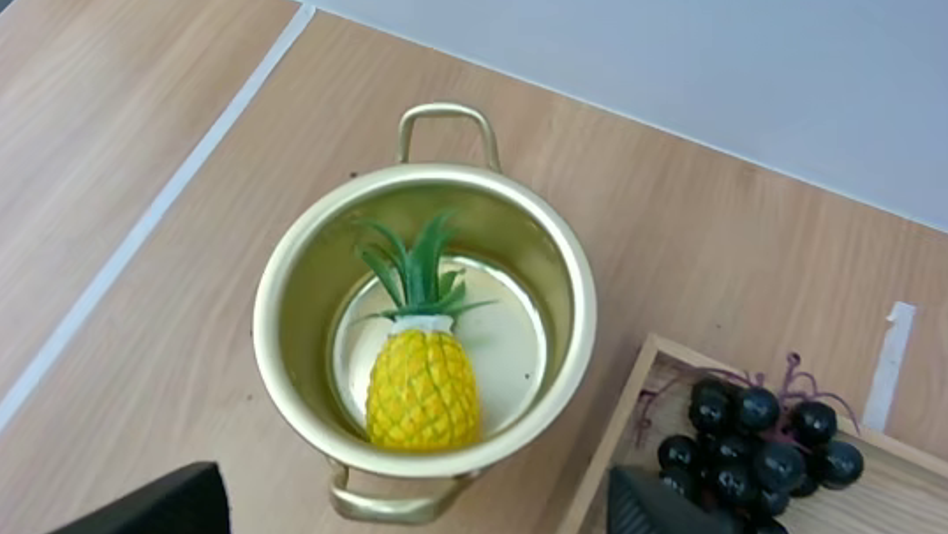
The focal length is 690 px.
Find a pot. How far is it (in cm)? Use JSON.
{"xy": [527, 341], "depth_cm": 39.3}
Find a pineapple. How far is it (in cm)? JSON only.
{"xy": [422, 407], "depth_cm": 32.5}
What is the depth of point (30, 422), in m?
0.39
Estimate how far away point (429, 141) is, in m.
0.46
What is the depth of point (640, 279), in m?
0.41
